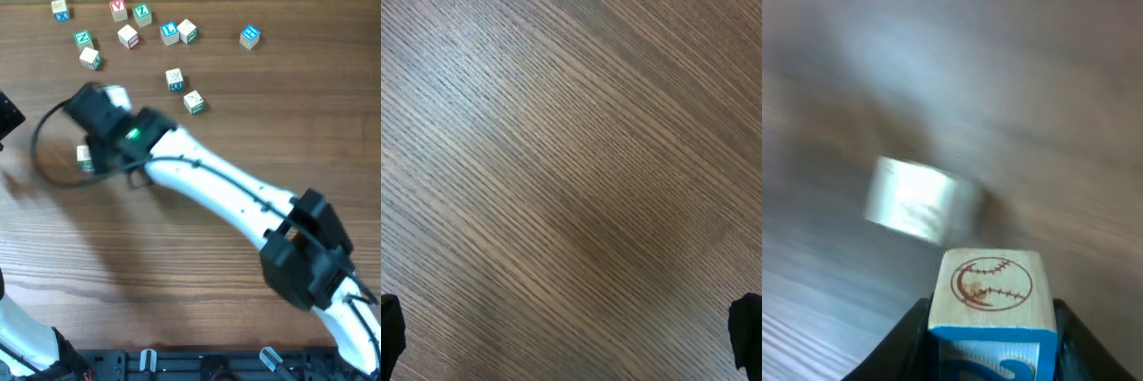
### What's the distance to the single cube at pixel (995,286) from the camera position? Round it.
9 centimeters

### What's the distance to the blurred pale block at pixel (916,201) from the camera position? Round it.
16 centimeters

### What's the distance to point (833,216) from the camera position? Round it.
23 centimeters

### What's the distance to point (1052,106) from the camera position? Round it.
20 centimeters

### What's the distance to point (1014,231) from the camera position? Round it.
20 centimeters

